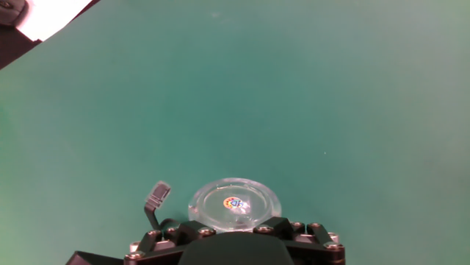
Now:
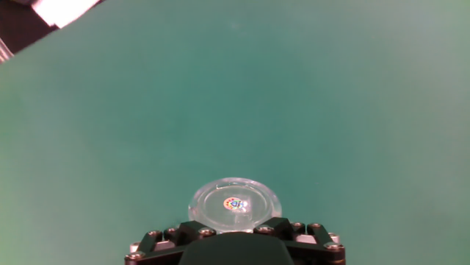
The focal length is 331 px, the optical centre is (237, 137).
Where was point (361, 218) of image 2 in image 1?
[388, 179]
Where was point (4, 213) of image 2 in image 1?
out of view
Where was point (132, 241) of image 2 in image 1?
[132, 240]
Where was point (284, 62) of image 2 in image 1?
[271, 36]
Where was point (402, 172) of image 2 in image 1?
[423, 123]
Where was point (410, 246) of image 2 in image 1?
[454, 202]
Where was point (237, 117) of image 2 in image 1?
[230, 95]
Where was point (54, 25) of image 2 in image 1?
[38, 40]
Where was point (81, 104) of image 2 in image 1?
[68, 108]
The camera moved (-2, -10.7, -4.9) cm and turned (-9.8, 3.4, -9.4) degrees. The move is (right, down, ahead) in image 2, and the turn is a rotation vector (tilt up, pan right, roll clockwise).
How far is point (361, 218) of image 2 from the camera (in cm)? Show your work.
In image 1: (388, 179)
Lens distortion: small
Corrected for the turn = (388, 179) rotated by (9.8, -3.4, 9.4) degrees = (359, 144)
Parallax in y = 144 - 218 = -74 px
Pixels from centre = 144 - 137 = 7 px
Depth = (focal length × move down - pixels from centre × move ahead) / parallax = (331 × (-10.7) - 7 × (-4.9)) / (-74) = (-3541.7 - (-34.3)) / (-74) = -3507.4 / (-74) = 47.4 cm
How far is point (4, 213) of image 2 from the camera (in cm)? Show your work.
In image 1: out of view, so can't triangulate
Estimated depth ≈ 43.7 cm
